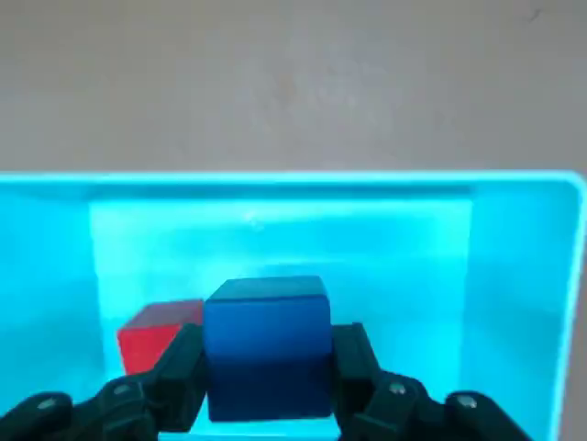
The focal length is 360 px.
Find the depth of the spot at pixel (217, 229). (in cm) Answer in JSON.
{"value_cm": 27.8}
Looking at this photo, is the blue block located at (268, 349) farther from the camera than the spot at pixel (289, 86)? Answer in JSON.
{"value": false}
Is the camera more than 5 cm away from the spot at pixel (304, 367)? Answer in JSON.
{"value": true}
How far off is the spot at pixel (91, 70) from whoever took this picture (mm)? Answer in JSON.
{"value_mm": 260}
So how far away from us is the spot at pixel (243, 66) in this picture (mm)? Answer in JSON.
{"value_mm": 258}
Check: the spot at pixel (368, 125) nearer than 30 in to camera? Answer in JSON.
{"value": true}
